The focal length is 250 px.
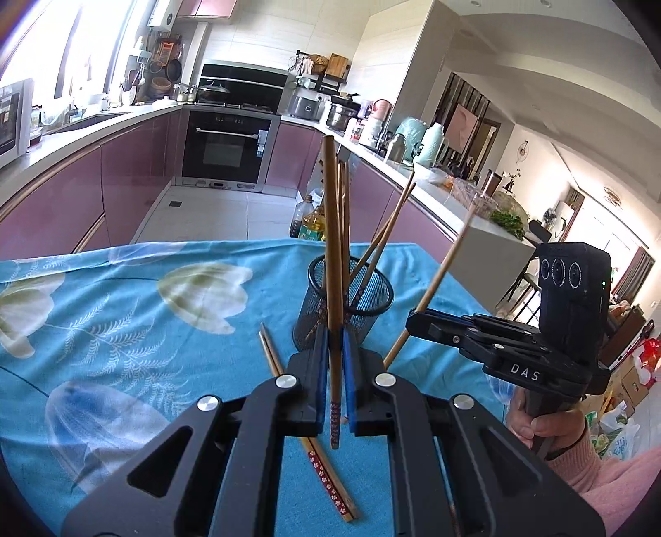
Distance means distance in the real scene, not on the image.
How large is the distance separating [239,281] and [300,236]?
1.398 meters

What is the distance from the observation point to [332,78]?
2.189 m

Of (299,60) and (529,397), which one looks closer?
(529,397)

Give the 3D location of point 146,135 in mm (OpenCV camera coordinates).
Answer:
(-1097, -768, 1038)

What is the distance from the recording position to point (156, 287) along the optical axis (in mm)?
265

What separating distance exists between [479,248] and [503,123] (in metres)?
4.440

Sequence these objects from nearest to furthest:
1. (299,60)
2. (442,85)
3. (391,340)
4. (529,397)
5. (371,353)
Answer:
1. (371,353)
2. (529,397)
3. (391,340)
4. (299,60)
5. (442,85)

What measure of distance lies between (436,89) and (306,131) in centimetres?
206.1

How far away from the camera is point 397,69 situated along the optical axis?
1.440 meters

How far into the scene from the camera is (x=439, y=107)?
109.90 inches

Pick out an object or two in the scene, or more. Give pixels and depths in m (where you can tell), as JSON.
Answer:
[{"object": "black mesh cup", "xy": [364, 289]}, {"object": "blue flowered tablecloth", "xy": [124, 331], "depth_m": 0.202}]

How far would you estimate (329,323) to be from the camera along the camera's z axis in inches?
4.58

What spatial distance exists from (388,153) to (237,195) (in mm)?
1481

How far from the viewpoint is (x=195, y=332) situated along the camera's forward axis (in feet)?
0.805

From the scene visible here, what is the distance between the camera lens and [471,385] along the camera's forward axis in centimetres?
29.5

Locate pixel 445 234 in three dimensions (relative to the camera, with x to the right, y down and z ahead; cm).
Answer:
(35.8, -10.2, 75.3)

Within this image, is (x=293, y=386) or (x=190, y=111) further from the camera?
(x=190, y=111)

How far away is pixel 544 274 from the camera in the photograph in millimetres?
167
